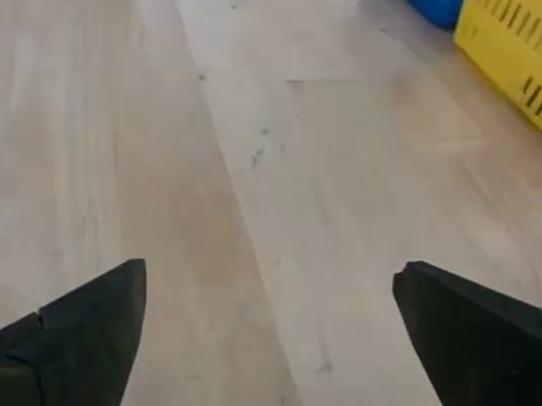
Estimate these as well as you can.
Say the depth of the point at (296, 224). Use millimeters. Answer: ~168 mm.
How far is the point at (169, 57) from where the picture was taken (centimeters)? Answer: ~23.0 cm.
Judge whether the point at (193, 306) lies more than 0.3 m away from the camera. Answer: No.
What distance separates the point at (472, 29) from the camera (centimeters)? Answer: ~26.7 cm.
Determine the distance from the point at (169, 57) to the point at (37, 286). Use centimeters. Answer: ~14.7 cm.
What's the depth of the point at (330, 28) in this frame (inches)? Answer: ~11.1 in.
